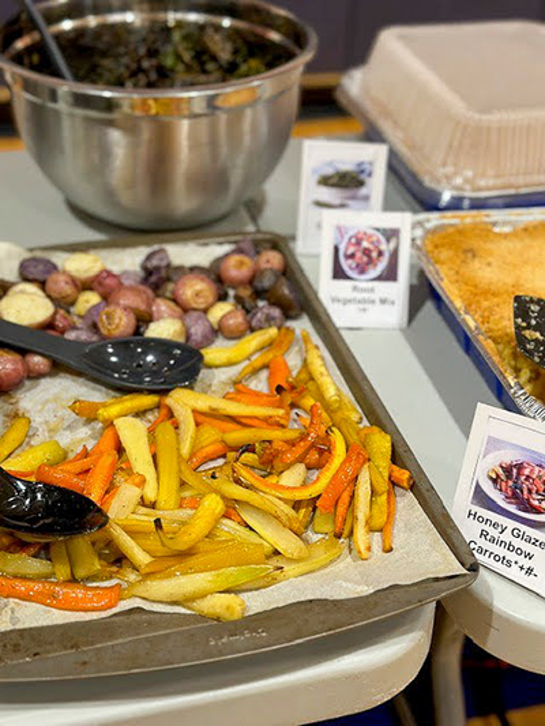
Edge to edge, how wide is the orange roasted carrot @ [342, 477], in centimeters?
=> 1.4 cm
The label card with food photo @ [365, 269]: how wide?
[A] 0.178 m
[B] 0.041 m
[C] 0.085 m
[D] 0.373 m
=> [C]
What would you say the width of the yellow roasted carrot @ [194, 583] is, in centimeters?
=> 1.7 cm
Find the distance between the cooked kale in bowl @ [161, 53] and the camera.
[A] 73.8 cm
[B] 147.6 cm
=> [B]
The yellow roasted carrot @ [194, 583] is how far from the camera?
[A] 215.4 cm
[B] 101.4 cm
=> [B]
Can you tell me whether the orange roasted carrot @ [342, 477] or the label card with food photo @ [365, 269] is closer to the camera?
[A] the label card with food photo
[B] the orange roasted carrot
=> [B]
